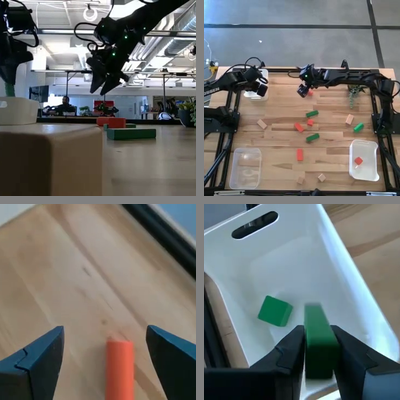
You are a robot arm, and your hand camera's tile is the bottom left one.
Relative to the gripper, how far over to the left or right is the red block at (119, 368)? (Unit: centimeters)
Around 1.9 centimeters right.
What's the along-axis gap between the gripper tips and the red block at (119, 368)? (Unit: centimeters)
About 5.0 centimeters.
